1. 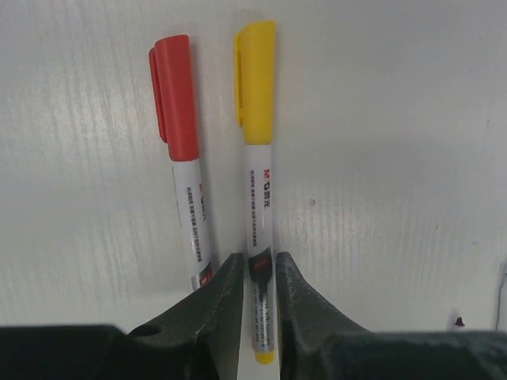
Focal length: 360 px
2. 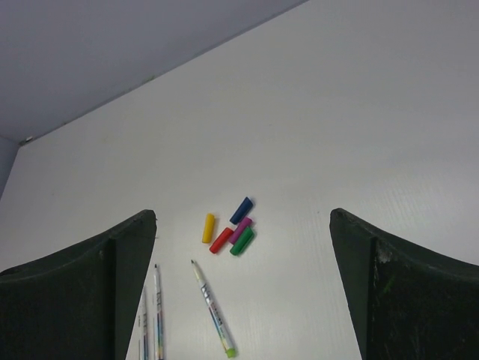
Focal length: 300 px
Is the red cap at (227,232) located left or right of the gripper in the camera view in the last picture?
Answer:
left
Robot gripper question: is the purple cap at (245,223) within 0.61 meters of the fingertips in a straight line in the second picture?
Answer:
yes
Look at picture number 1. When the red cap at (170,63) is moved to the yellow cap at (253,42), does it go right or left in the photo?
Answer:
right
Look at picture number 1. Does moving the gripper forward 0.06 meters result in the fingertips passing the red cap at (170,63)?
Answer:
yes
